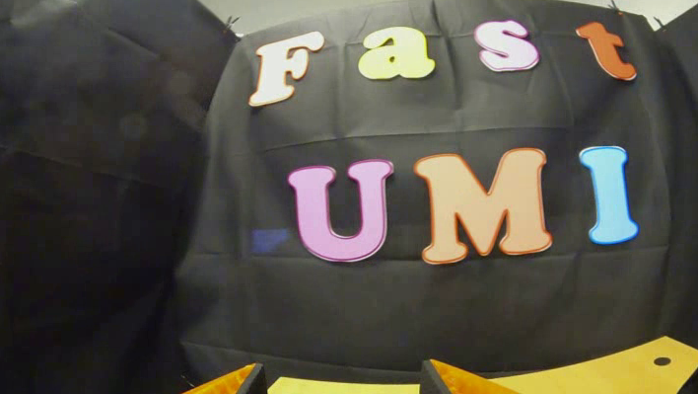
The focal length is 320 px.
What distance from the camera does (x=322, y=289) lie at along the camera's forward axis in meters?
0.790

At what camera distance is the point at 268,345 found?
797mm

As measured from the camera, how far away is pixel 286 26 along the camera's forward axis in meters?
1.015

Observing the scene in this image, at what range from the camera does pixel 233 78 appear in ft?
3.352

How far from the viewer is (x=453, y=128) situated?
75.5 cm

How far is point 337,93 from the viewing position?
886mm

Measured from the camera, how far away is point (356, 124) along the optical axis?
33.29 inches

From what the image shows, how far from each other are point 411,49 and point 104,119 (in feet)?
2.807

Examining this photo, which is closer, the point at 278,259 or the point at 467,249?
the point at 467,249

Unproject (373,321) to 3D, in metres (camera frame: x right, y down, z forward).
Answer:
(0.063, 0.361, 0.742)

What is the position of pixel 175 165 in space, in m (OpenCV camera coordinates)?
(-0.515, -0.114, 0.829)

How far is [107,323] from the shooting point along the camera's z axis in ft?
1.702

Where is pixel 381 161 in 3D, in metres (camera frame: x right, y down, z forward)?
(0.082, -0.104, 0.796)

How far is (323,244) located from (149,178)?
51.9 cm

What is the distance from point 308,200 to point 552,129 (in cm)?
69.1

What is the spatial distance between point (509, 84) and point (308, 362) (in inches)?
40.68

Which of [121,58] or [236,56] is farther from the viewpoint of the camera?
[236,56]

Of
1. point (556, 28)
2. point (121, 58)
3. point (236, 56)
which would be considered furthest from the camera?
point (236, 56)

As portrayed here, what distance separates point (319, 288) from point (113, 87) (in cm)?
79.2

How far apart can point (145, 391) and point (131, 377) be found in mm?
80

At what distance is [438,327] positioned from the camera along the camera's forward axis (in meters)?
0.692

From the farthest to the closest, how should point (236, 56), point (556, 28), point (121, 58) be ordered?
point (236, 56)
point (556, 28)
point (121, 58)
